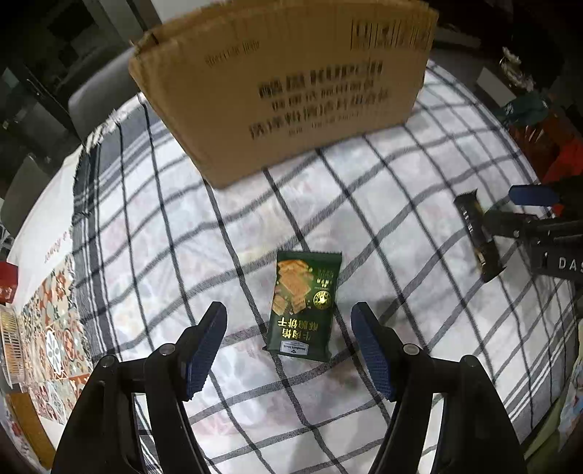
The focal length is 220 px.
Let me know the depth of the flat green foil biscuit packet located at (304, 306).
a. 104 millimeters
b. 165 millimeters
b.
How far does the camera sit from the spot at (368, 176)?
a. 199 millimeters
b. 347 millimeters
a.
Estimate how far from the lens the spot at (344, 89) is.
a. 34 millimeters
b. 70 millimeters
c. 142 millimeters
c.
So how far away from us is the spot at (135, 101) in this picture?
a. 303 millimeters
b. 180 millimeters
c. 509 millimeters
d. 107 millimeters
a.
Checking: how far is the spot at (226, 336) from my camera right now?
a. 284 millimeters
b. 460 millimeters
c. 108 millimeters
d. 175 millimeters
d.
Distance of the spot at (308, 148) from the lens?
a. 201 millimeters
b. 94 millimeters
c. 431 millimeters
a.
